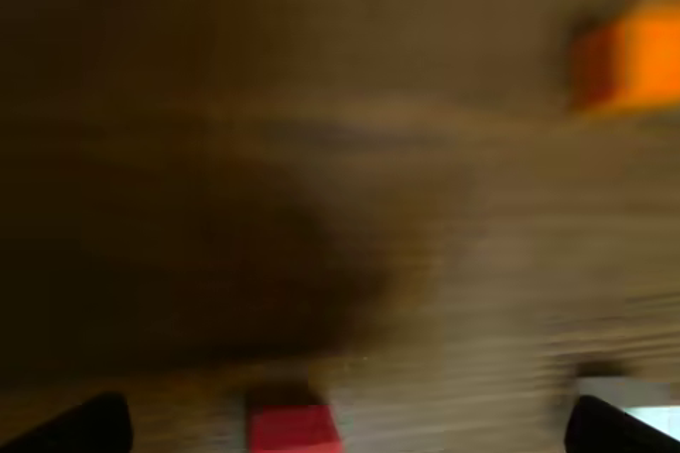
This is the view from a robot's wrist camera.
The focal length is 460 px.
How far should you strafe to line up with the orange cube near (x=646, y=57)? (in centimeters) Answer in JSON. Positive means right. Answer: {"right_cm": 8.7}
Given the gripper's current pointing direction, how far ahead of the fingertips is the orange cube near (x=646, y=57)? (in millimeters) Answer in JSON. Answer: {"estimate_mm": 88}
